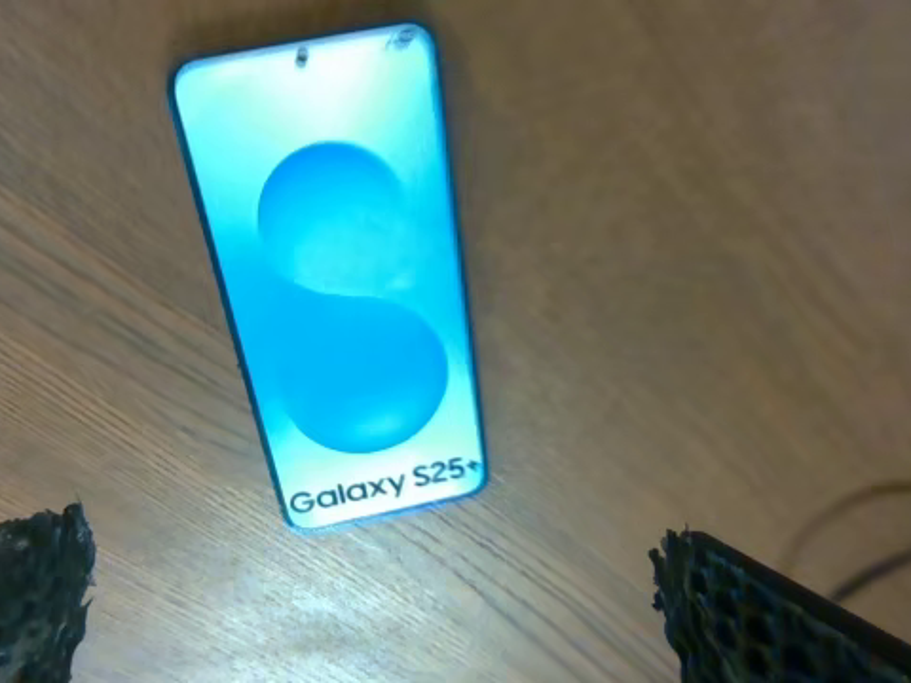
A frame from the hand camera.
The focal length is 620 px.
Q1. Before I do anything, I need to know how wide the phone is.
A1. 7.4 cm

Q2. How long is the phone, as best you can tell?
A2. 15.3 cm

